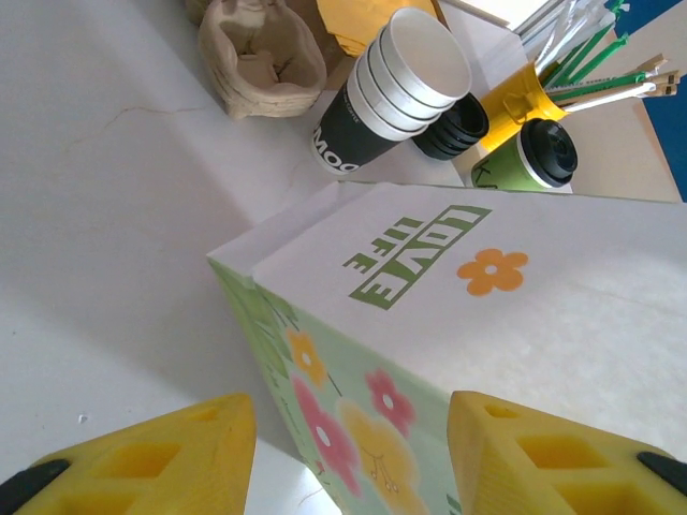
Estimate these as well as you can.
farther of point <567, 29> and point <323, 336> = point <567, 29>
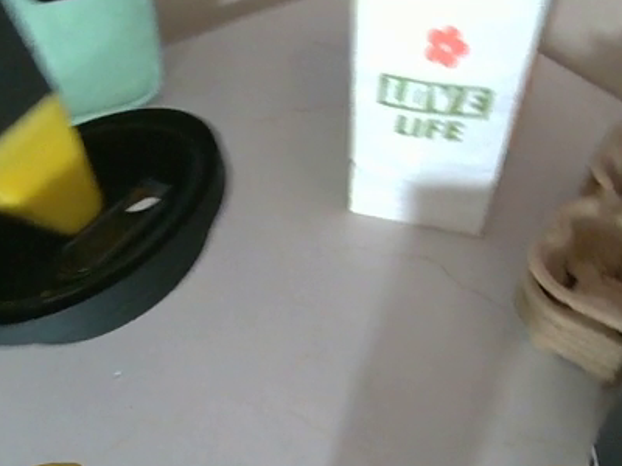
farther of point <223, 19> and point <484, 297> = point <223, 19>
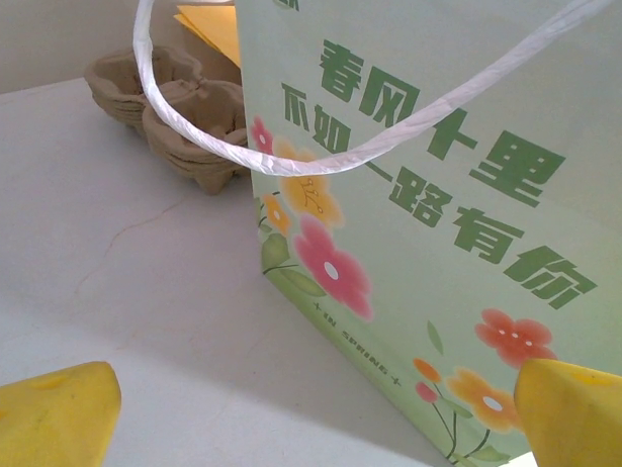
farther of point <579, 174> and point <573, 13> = point <579, 174>
